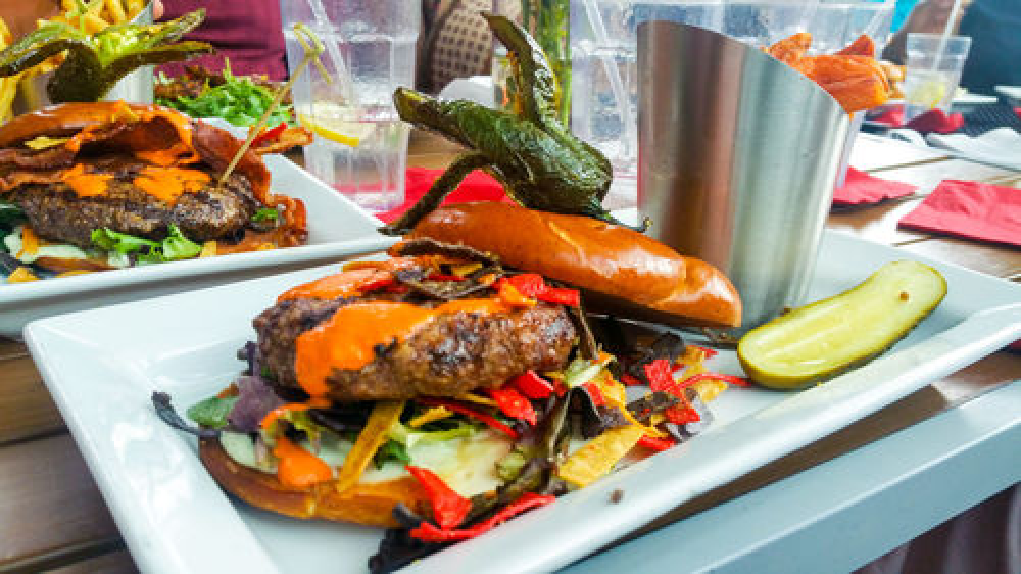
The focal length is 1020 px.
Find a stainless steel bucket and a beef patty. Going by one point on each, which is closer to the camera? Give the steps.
Stainless steel bucket: at (736, 160), depth: about 42.4 cm
Beef patty: at (425, 352), depth: about 31.4 cm
Depths: 31.4 < 42.4
Closer: beef patty
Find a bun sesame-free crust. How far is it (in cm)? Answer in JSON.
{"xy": [595, 260], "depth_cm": 36.9}
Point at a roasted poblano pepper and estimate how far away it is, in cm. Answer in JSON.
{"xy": [513, 141], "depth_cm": 37.5}
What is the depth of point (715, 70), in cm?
41.2
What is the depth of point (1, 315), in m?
0.385
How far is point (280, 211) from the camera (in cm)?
51.4
